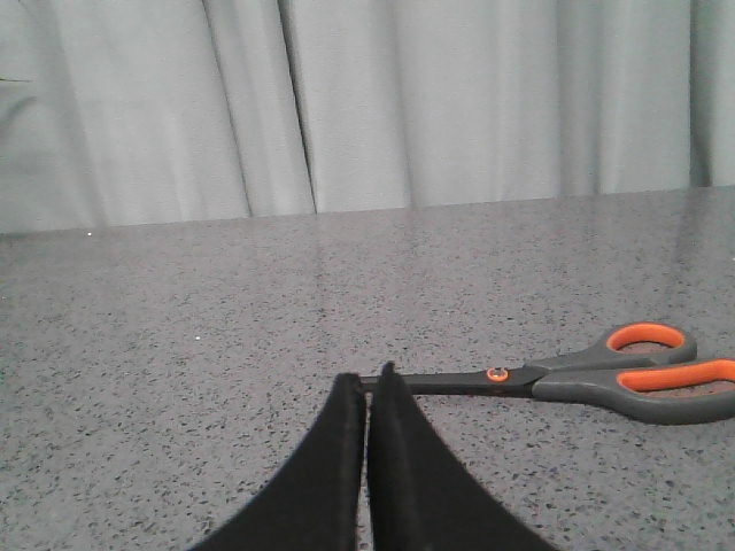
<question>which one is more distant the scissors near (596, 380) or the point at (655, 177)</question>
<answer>The point at (655, 177).</answer>
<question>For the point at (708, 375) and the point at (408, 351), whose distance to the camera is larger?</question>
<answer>The point at (408, 351).</answer>
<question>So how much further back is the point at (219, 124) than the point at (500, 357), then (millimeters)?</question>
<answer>270 mm.</answer>
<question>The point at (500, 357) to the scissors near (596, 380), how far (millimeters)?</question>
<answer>57 mm.</answer>
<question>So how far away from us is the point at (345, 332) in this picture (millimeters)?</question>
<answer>356 mm.</answer>
